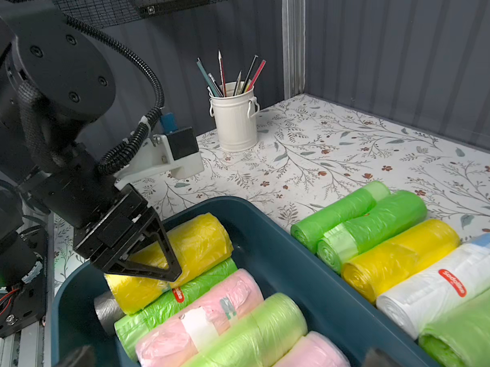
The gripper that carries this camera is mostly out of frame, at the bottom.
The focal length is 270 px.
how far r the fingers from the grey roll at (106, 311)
approx. 9.9 in

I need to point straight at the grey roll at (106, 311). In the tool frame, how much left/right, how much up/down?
left by 5.5 in, then down by 5.5 in

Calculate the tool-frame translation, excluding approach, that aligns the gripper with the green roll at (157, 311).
left by 3.1 in, then down by 5.1 in

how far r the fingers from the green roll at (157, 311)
approx. 8.3 in

